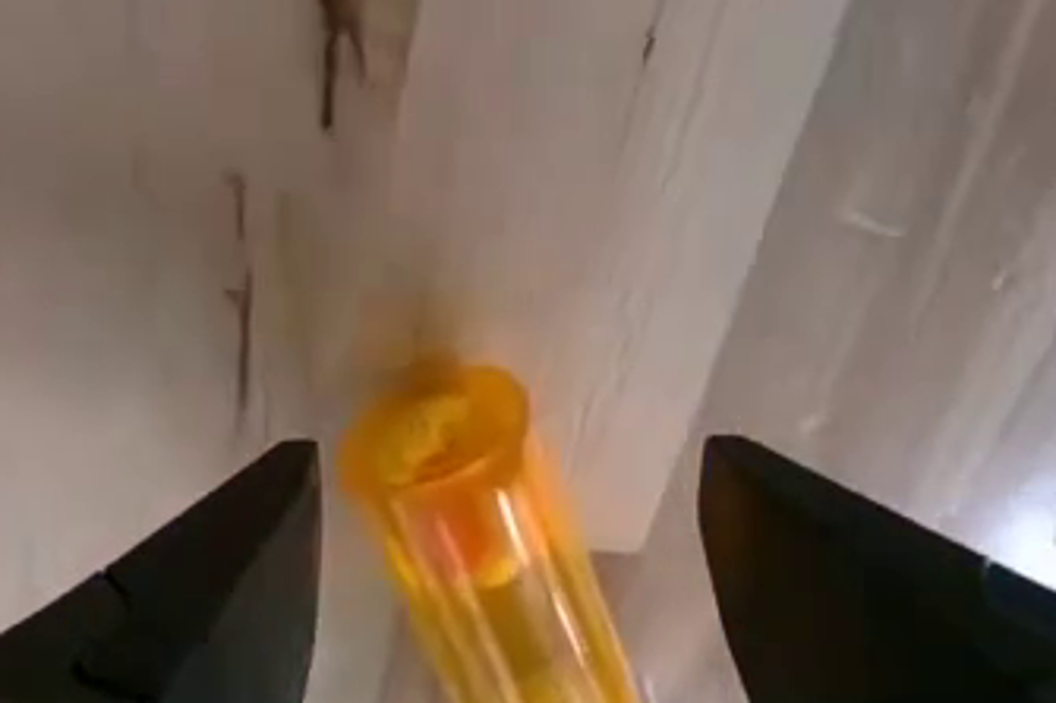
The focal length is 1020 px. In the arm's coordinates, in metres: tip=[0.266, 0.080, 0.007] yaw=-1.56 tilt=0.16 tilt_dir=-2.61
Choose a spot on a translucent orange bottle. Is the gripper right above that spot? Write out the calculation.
Translucent orange bottle: pixel (502, 603)
Where the gripper would land: (511, 416)
Offset right in the image ≈ -0.001 m
Offset up in the image ≈ -0.021 m
Image right, in the arm's axes = (cos(yaw), sin(yaw)) = (cos(-1.56), sin(-1.56)) = (0.011, -1.000)
Image up, in the arm's axes = (-sin(yaw), cos(yaw)) = (1.000, 0.011)
Move = offset right × image right + offset up × image up = -0.001 × (0.011, -1.000) + (-0.021) × (1.000, 0.011) = (-0.021, 0.001) m
Target = tip + move = (0.266, 0.080) + (-0.021, 0.001) = (0.245, 0.081) m
Length of the move = √((-0.021)² + 0.001²) = 0.021 m
Lined up (within 0.02 m)? 0.021 ≥ 0.02, so no
